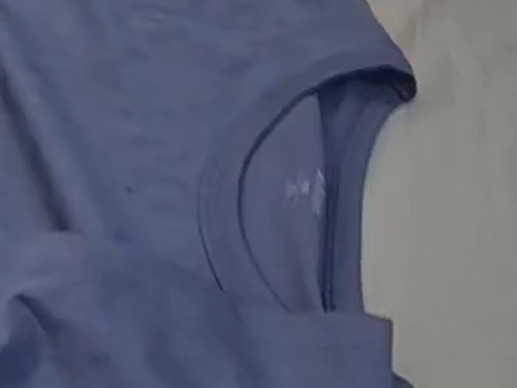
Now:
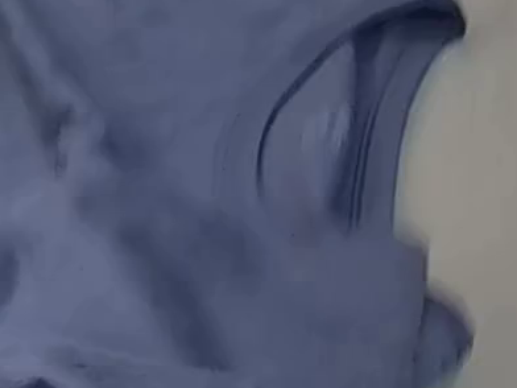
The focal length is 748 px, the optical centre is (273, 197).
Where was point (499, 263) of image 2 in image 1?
[443, 308]
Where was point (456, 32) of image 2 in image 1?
[407, 96]
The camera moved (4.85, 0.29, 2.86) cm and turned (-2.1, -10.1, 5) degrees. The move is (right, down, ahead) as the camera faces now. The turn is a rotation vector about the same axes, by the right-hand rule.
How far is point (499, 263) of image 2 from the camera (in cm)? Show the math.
Same point in image 1: (443, 308)
Lens distortion: too large to triangulate
Depth ~ 28.1 cm
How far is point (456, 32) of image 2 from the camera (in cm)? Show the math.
Same point in image 1: (407, 96)
Lens distortion: too large to triangulate
Depth ~ 36.6 cm
